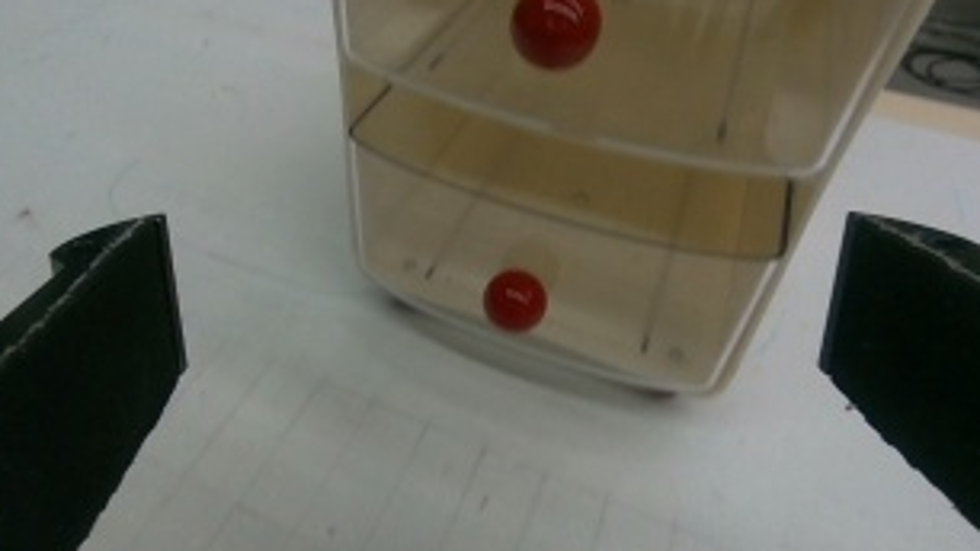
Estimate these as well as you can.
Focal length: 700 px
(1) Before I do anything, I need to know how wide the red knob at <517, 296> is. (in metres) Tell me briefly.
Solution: Approximately 0.016 m.
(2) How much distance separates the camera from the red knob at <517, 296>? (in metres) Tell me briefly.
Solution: I'd estimate 0.185 m.
